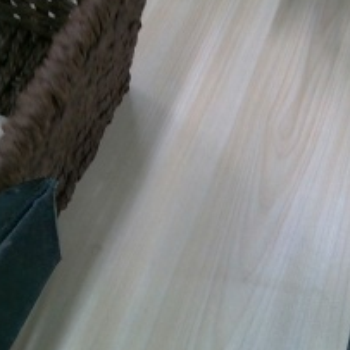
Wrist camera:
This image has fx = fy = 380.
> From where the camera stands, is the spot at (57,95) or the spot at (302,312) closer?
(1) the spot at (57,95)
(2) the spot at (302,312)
1
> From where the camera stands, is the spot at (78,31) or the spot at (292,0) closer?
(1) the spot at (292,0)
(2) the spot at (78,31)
2
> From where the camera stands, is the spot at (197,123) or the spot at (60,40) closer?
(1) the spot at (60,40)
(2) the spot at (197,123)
1
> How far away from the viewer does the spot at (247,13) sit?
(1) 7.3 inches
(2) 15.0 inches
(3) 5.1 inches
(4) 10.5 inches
4
